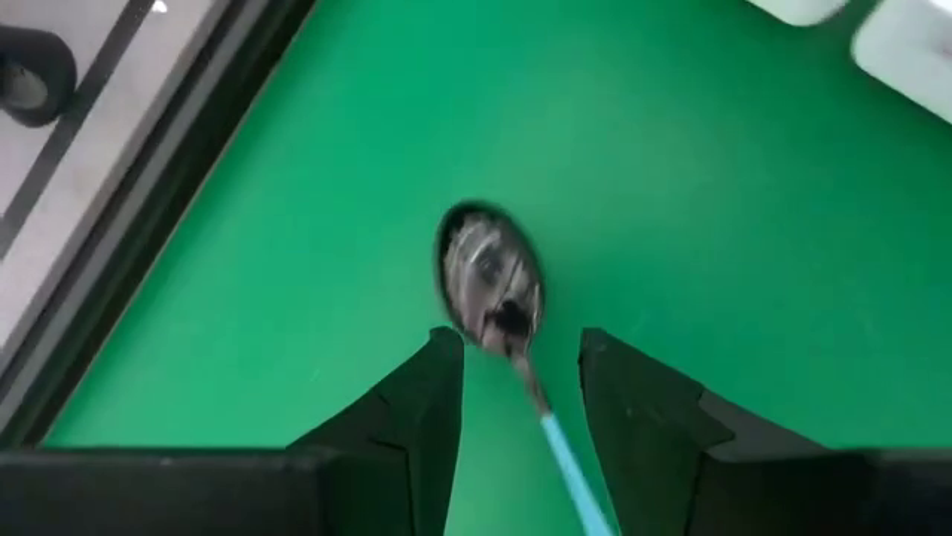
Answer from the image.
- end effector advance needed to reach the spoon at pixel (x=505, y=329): 4 centimetres
